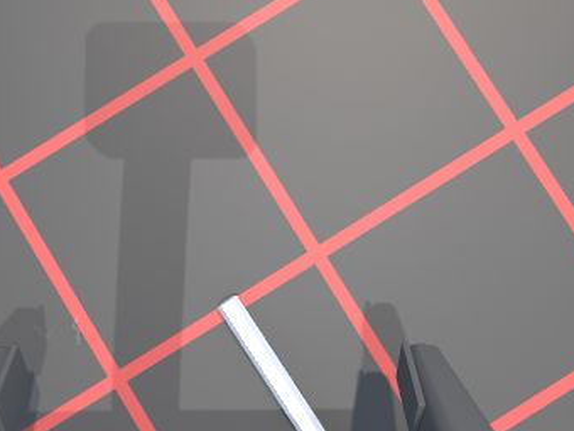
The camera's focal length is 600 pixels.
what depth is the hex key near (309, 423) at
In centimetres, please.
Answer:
14 centimetres
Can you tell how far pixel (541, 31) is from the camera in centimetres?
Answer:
15 centimetres
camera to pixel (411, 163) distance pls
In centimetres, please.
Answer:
15 centimetres
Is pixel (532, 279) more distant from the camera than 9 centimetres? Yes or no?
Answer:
yes
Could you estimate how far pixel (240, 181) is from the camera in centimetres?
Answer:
15 centimetres
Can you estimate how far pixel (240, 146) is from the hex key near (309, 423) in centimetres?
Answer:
7 centimetres
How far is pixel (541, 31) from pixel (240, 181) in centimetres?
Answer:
8 centimetres
